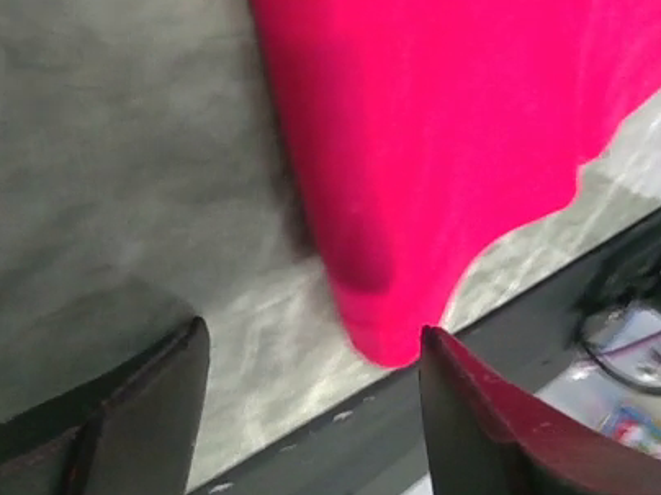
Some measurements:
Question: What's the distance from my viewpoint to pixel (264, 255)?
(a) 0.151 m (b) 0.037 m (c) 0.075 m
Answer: a

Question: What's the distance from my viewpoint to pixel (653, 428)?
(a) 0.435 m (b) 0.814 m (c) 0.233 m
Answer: b

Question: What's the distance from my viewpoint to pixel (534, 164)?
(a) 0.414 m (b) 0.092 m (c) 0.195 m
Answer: c

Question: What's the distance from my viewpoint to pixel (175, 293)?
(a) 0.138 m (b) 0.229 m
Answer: a

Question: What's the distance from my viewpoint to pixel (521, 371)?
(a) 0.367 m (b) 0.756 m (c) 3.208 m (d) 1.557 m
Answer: a

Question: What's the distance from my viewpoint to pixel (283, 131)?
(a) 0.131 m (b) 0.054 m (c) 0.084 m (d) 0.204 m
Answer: a

